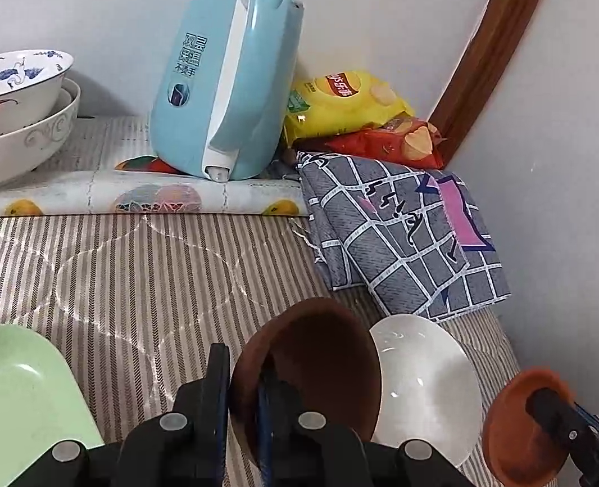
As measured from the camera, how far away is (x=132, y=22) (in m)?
0.318

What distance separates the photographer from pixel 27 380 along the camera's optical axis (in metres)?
0.148

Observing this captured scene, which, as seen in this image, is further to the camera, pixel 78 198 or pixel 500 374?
pixel 500 374

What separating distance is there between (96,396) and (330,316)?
16.5 centimetres

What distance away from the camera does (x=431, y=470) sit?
0.200 ft

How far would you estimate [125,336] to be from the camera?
0.216m

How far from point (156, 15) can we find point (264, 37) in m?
0.216

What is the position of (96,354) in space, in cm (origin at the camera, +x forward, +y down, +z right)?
(19.7, 7.6, -13.7)

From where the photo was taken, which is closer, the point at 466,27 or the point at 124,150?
the point at 124,150

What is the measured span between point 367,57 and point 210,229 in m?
0.377

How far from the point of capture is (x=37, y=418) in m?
0.140

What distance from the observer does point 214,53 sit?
0.265 meters

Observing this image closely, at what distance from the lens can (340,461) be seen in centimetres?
6.2

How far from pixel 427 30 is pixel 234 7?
1.265ft

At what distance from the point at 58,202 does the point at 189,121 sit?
14.4cm

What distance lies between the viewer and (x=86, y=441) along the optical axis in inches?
5.15

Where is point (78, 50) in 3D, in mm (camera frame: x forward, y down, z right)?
(310, -246, -256)

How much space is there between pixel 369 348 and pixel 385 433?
147 millimetres

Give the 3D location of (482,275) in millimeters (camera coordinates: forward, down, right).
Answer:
(395, 36, 236)

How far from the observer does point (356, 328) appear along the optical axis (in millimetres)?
132

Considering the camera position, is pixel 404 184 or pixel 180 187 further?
pixel 404 184

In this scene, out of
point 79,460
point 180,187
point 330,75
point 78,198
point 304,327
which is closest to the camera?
point 79,460

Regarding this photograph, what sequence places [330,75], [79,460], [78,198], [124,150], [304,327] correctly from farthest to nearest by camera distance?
[330,75], [124,150], [78,198], [304,327], [79,460]
